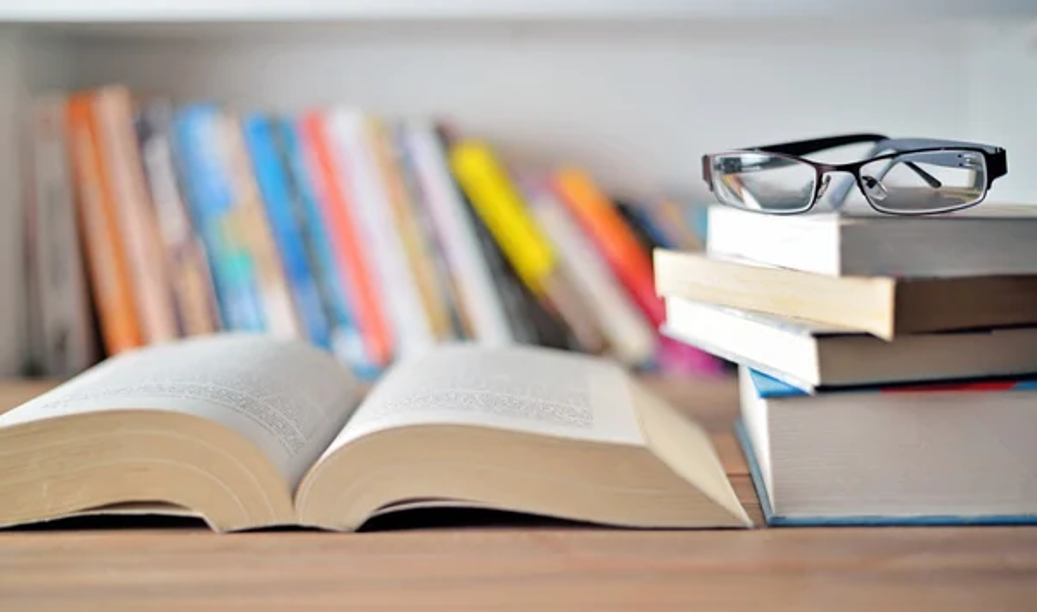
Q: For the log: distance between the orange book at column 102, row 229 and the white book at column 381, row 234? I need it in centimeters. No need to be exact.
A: I get 19cm.
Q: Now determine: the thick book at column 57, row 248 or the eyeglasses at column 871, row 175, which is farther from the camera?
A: The thick book is more distant.
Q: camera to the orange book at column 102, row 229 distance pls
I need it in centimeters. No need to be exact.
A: Close to 111cm.
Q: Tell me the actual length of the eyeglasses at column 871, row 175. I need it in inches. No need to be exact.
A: Around 6in long.
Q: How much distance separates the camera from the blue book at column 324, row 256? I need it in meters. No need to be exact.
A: It's about 1.11m away.
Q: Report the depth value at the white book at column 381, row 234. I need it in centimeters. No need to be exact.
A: About 111cm from the camera.
